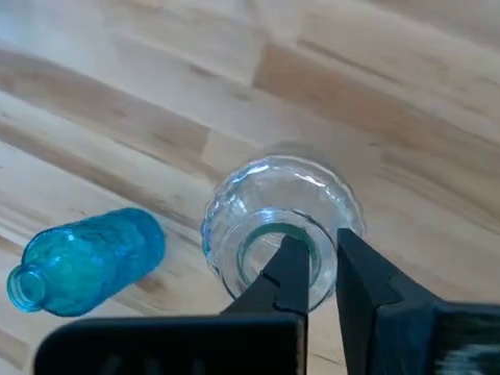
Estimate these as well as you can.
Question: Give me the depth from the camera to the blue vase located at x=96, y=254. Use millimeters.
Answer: Approximately 225 mm

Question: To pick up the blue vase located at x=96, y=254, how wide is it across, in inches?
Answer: Approximately 2.3 in

